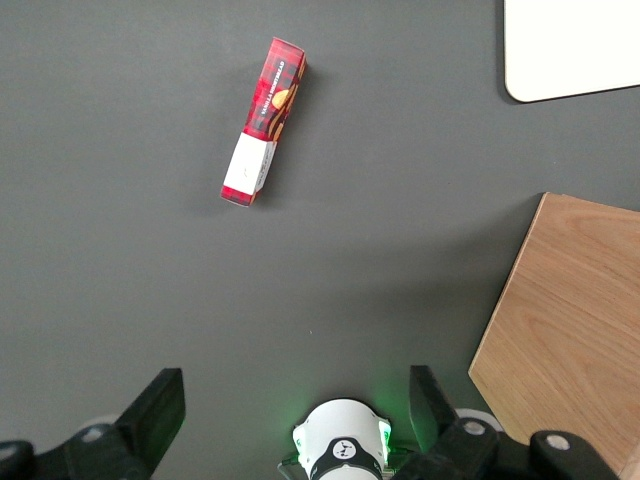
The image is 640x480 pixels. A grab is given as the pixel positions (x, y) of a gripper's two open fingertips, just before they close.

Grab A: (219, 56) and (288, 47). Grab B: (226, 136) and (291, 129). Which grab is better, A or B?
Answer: B

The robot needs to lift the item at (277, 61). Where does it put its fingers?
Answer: [[241, 118], [282, 134]]

